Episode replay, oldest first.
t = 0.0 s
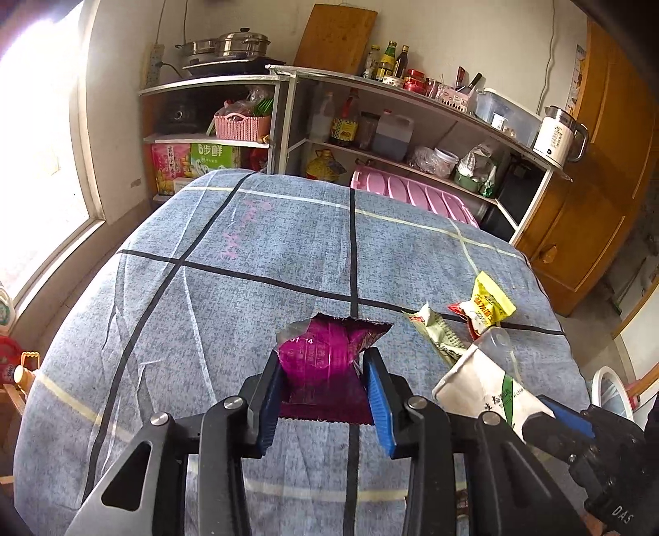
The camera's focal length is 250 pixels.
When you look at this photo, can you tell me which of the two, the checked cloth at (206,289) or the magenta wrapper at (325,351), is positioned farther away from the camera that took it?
The checked cloth
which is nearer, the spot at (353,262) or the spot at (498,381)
The spot at (498,381)
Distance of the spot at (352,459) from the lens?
12.7 cm
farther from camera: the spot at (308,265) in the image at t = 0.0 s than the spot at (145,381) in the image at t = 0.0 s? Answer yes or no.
Yes
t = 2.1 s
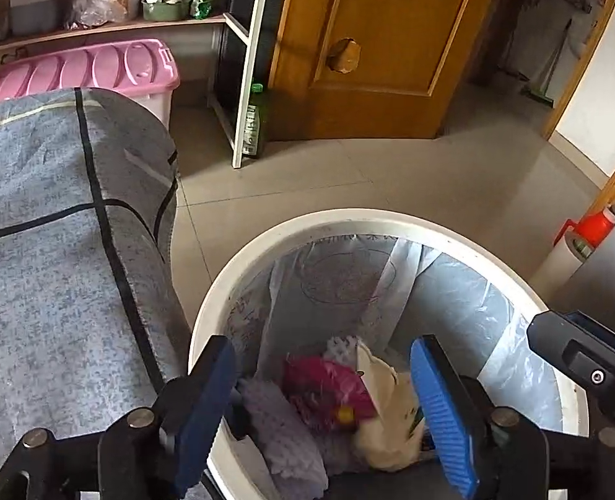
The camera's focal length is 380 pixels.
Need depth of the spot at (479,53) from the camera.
221.7 cm
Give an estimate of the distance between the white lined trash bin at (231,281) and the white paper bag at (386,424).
13.2 cm
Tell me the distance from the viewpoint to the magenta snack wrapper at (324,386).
23.5 cm
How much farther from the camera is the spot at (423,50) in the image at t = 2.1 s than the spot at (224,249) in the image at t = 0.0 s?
94.4 cm
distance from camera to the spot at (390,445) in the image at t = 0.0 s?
6.4 cm
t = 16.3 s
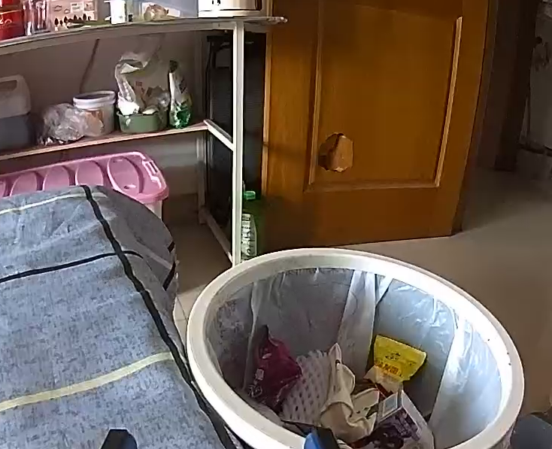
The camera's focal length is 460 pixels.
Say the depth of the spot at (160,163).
147.0 cm
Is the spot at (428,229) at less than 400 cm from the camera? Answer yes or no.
Yes
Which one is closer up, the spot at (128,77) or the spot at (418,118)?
The spot at (128,77)
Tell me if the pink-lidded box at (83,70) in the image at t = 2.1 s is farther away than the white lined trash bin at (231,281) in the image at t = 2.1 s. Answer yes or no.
Yes
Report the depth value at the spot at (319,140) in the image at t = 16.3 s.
137.0 cm
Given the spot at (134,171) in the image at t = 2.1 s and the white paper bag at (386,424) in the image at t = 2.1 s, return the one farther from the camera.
The spot at (134,171) in the image at t = 2.1 s
